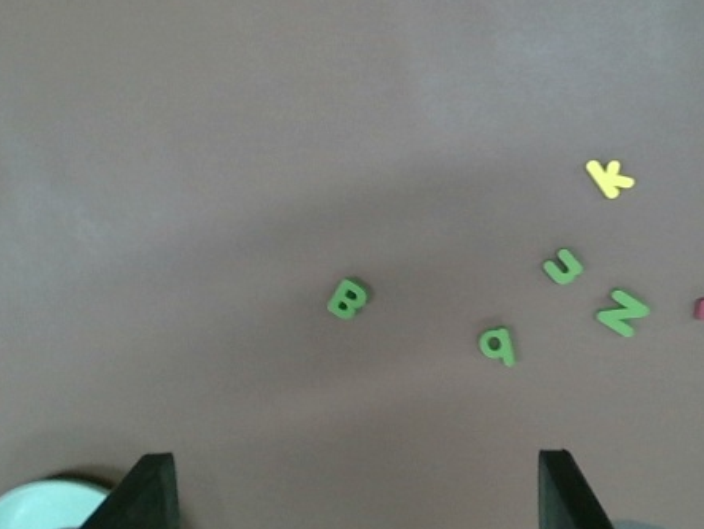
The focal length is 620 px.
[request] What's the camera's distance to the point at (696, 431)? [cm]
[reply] 48.2
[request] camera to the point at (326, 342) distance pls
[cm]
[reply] 52.7
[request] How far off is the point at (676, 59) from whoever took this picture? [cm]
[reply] 42.6
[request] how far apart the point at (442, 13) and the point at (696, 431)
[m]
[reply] 0.389
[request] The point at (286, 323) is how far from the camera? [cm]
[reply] 53.0
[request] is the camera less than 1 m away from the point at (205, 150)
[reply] yes
